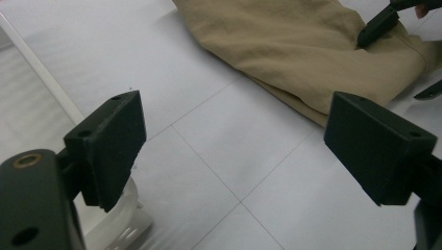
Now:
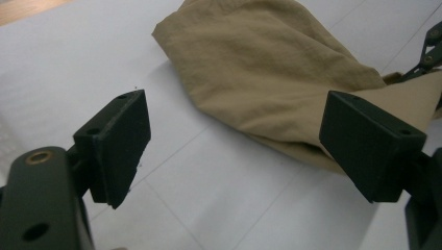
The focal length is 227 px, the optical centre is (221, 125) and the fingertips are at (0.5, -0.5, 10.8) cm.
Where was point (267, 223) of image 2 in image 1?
[286, 168]
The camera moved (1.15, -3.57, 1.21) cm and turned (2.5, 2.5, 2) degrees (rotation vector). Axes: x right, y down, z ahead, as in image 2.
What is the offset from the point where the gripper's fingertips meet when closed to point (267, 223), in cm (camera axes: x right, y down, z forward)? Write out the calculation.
In image 1: (286, 168)
Lens distortion: small
With the camera's turn undone = (286, 168) rotated by (-2.5, -2.5, -2) degrees = (278, 176)
Disparity in y = 176 − 223 = -47 px
Pixels from centre = 176 − 125 = 51 px
Depth = (focal length × move down − pixels from centre × move ahead) / disparity = (227 × (-3.57) − 51 × 1.21) / (-47) = (-810.39 − 61.71) / (-47) = -872.1 / (-47) = 18.6 cm
Right of the camera = (x − centre x) × depth / focal length = (267 − 221) × 18.6 / 227 = 3.8 cm
Down from the camera = (y − centre y) × depth / focal length = (223 − 125) × 18.6 / 227 = 8.0 cm
Offset = (right, down, depth) − fingertips = (3.8, 8.0, 18.6) − (0.5, -0.5, 10.8) = (3.3, 8.5, 7.8) cm
Is that point where the fingertips would close? no
